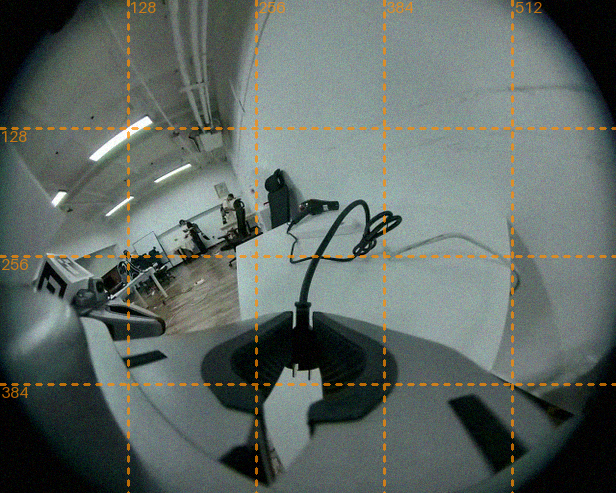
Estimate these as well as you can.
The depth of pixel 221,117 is 2462 millimetres.
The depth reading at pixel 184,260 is 4286 millimetres.
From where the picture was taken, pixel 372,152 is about 475 millimetres away.
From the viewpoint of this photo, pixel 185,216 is 4068 millimetres away.
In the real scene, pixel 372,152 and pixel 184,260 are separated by 6028 millimetres, point to point.
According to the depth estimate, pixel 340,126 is 527 millimetres from the camera.
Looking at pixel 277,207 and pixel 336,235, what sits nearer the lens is pixel 336,235.
